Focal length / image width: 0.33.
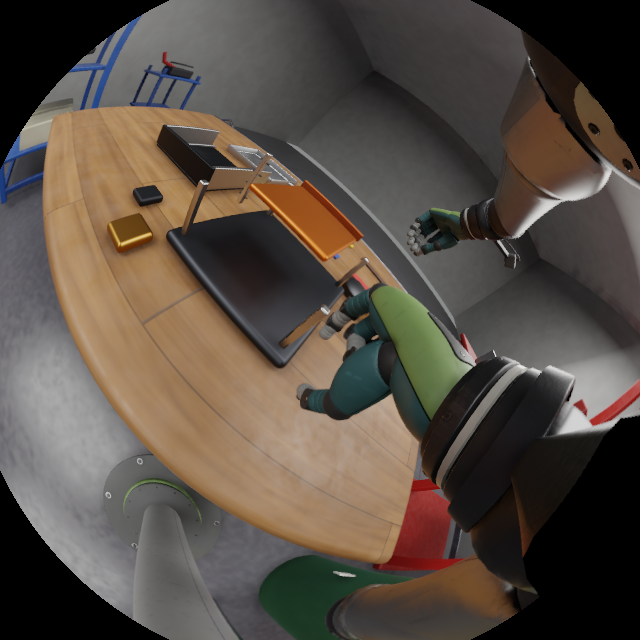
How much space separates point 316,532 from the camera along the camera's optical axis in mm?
180

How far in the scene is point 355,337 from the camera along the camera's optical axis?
0.17 m

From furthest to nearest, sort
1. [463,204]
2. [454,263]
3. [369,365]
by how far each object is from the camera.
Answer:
[454,263], [463,204], [369,365]

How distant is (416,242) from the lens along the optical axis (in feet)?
1.38

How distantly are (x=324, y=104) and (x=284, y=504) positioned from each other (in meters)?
8.75

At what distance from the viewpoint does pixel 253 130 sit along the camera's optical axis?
413.4 cm

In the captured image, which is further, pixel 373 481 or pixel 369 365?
pixel 373 481

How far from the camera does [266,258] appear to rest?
0.36 m

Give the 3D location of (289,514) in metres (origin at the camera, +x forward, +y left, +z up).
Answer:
(0.180, 0.037, -0.236)

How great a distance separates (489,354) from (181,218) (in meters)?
2.21

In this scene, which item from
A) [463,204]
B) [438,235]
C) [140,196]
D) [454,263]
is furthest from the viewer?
[454,263]

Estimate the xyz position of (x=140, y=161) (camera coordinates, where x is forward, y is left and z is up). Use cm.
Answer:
(27.2, 42.5, 37.5)

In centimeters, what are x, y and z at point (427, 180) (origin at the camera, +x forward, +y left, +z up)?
(532.2, -352.5, 457.5)

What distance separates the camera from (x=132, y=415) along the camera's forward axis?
0.14m

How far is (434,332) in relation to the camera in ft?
0.28

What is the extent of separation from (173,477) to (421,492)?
197.5cm

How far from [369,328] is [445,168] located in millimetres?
7900

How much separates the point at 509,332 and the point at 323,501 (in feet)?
21.73

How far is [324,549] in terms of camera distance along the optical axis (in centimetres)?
16.9

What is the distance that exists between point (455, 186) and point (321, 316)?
783.3cm

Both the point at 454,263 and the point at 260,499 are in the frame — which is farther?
the point at 454,263

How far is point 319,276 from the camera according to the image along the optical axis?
0.44 m

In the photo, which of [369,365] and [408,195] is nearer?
[369,365]
